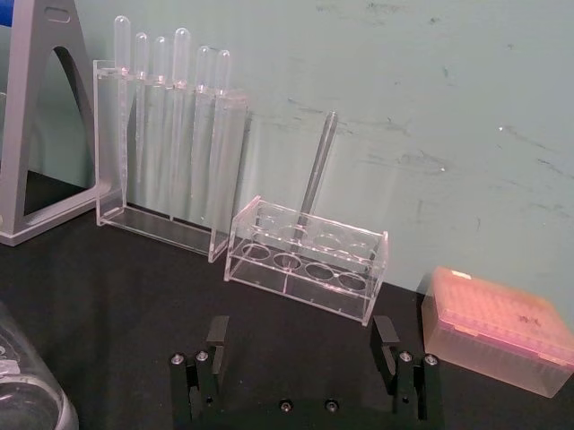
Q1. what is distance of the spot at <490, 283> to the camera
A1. ~37.2 centimetres

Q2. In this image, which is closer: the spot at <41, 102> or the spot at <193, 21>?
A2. the spot at <193, 21>

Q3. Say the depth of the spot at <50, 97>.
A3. ~47.6 centimetres

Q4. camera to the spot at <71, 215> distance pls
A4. ~42.5 centimetres

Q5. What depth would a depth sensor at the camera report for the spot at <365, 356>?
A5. ~31.8 centimetres

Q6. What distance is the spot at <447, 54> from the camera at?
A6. ~32.9 centimetres

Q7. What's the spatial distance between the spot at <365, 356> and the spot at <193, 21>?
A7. ~38.9 centimetres

